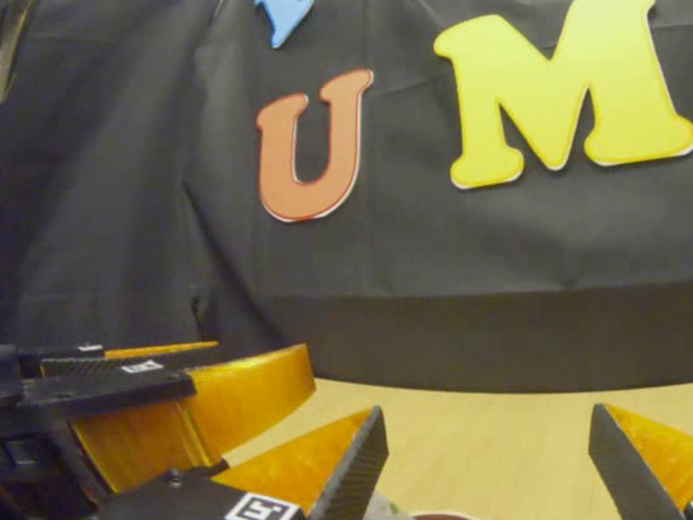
point (242, 88) or point (501, 277) nearer to camera
Of point (242, 88) and point (501, 277), the shallower in depth is point (501, 277).
For the log: distance between point (539, 154) and point (456, 114), in inches?
The segment joining point (539, 154) and point (456, 114) has a length of 6.2 inches.
So how far away from us is point (460, 264) in this picture, in inches?
As far as I can tell, point (460, 264) is 22.6 inches from the camera.
Tell me the distance from the camera to point (255, 46). (Unit: inches)
From the viewpoint of this photo, point (255, 46) is 38.2 inches away.
